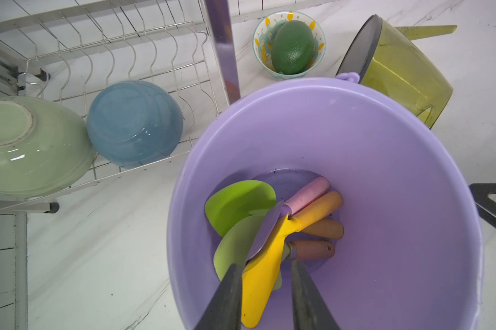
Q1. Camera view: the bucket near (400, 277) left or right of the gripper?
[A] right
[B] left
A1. [A]

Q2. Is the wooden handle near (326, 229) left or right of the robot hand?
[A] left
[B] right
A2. [B]

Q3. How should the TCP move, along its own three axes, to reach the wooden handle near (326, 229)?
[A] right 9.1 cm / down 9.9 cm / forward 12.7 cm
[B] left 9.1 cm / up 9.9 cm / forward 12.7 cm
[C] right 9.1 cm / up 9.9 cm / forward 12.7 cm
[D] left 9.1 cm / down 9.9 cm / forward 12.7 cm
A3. [A]

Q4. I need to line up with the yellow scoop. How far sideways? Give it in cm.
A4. Right 0.2 cm

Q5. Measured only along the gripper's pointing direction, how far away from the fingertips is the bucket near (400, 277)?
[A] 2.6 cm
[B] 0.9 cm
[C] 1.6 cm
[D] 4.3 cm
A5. [D]

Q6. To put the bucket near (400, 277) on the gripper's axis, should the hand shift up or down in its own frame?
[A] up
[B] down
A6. [B]

